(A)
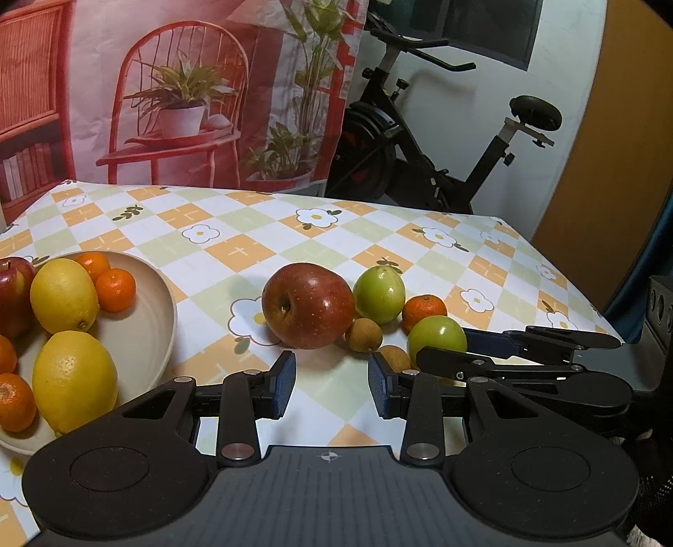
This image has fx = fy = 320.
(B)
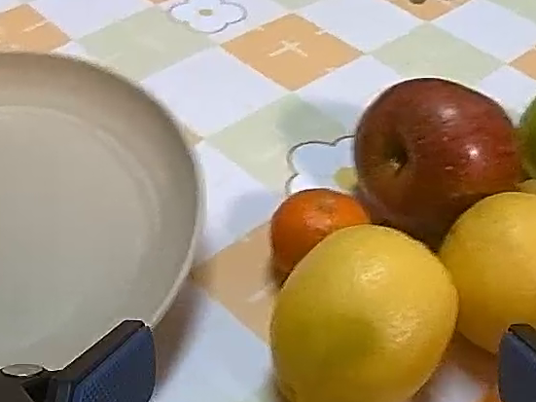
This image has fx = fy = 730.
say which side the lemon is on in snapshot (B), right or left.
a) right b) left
a
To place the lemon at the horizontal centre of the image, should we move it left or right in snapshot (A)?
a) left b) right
b
